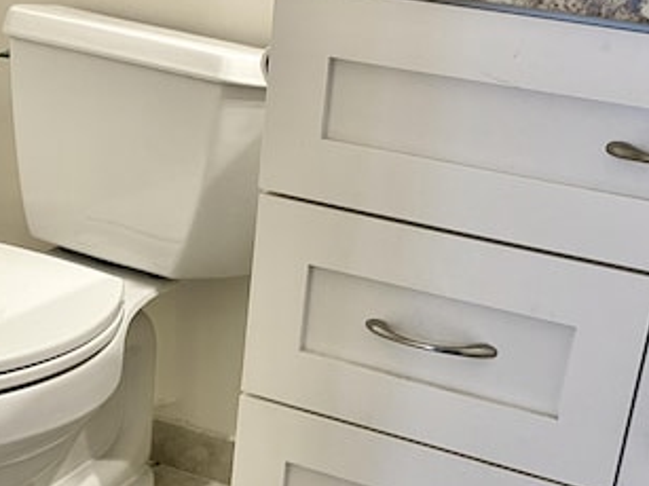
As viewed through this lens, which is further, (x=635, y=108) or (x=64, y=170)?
(x=64, y=170)

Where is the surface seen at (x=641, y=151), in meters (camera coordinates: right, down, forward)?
(0.27, -0.08, 0.92)

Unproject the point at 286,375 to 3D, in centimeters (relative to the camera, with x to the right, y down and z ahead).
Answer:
(-4, 14, 109)

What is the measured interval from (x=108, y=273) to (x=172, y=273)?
0.09 metres

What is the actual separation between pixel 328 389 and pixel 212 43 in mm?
611

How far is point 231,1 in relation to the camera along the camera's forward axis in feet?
5.25

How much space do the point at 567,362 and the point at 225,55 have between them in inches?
26.2

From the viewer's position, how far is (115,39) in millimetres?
1457

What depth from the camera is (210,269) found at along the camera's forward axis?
157 cm

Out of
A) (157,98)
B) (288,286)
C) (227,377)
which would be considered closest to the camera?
(288,286)

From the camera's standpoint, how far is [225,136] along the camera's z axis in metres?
1.45

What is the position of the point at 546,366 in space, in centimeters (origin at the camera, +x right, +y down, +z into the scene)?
(21, 12, 99)

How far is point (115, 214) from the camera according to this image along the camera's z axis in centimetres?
154

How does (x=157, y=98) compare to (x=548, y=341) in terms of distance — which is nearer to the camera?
(x=548, y=341)

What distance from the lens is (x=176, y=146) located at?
1464 mm

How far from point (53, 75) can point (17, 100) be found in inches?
3.1

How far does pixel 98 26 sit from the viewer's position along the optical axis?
1478mm

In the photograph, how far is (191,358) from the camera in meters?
1.79

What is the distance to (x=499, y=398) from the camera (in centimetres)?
101

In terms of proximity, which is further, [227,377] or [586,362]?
[227,377]

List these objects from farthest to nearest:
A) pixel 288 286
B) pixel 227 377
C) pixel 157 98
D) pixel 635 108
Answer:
pixel 227 377
pixel 157 98
pixel 288 286
pixel 635 108

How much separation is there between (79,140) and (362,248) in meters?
0.65

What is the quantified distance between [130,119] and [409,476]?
681 millimetres
